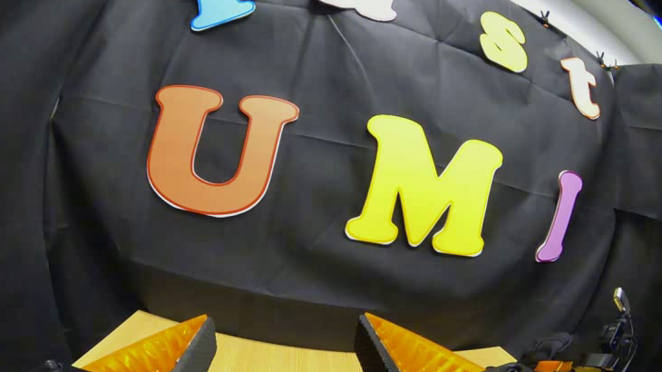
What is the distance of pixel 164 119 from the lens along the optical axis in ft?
1.675

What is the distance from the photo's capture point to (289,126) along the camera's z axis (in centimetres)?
54.7

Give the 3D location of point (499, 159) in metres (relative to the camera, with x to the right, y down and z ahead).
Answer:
(0.405, -0.078, 0.610)

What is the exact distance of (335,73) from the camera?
562 millimetres

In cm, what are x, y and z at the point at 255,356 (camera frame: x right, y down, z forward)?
(-15.4, 42.1, 51.4)

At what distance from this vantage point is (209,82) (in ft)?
1.729

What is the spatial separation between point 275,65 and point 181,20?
0.935ft

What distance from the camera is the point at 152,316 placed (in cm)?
54.7

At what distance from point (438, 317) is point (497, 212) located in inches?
12.33

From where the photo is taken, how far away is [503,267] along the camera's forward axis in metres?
0.617

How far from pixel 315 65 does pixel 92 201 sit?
1.934 feet

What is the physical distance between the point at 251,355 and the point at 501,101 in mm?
902

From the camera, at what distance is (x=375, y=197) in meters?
0.567

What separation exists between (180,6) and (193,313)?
33.09 inches

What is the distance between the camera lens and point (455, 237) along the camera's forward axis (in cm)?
59.3

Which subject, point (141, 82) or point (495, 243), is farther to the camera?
point (495, 243)

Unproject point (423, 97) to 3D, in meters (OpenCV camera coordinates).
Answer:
(0.206, -0.219, 0.585)

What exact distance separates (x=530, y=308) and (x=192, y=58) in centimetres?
116.4

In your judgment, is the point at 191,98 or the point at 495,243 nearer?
the point at 191,98

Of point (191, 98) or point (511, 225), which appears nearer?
point (191, 98)

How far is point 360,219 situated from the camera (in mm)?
563
